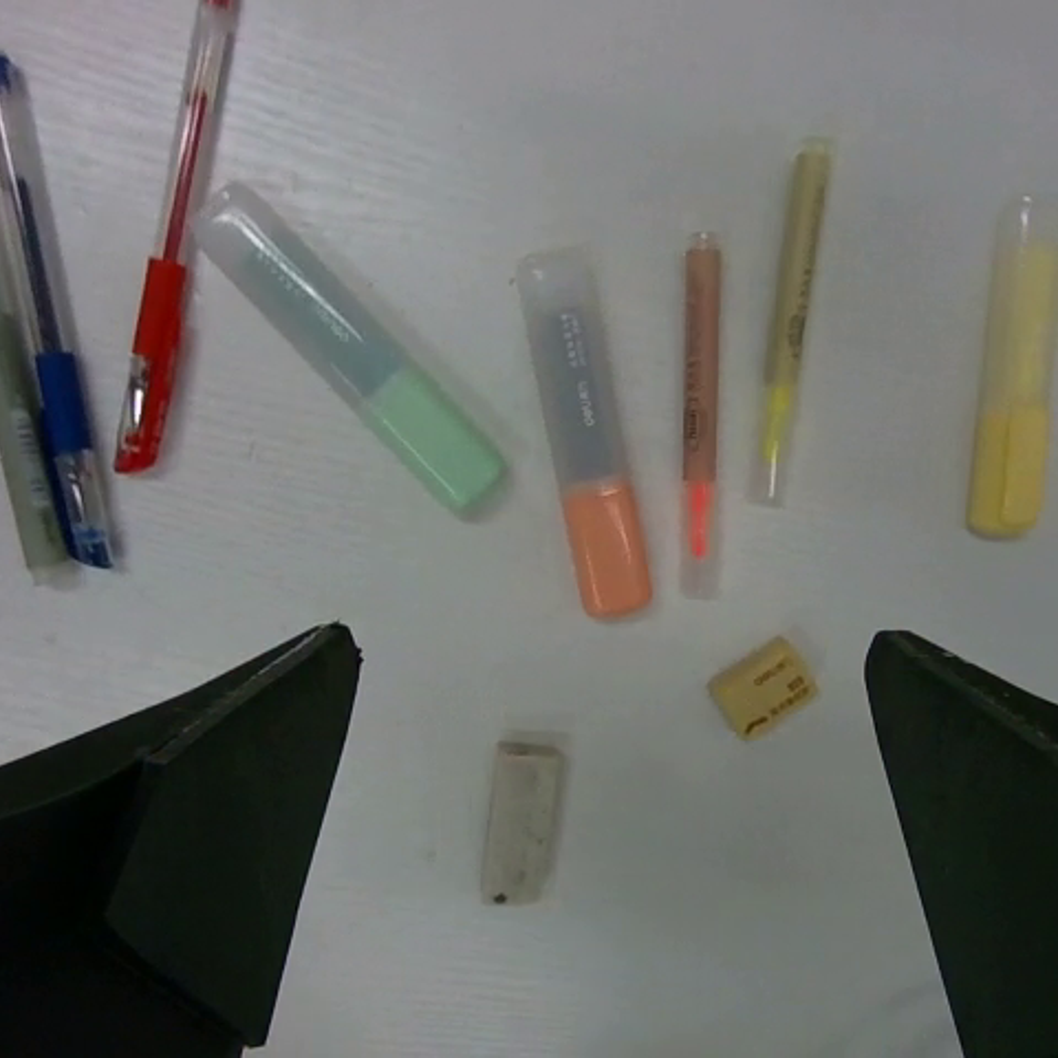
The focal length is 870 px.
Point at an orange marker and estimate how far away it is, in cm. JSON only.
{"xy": [704, 258], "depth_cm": 28.1}
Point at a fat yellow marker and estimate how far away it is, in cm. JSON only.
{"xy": [1026, 287], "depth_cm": 29.8}
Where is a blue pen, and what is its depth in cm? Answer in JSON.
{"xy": [47, 320], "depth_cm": 25.3}
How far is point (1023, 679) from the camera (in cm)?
32.6
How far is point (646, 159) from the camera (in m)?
0.279
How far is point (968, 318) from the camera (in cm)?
30.4
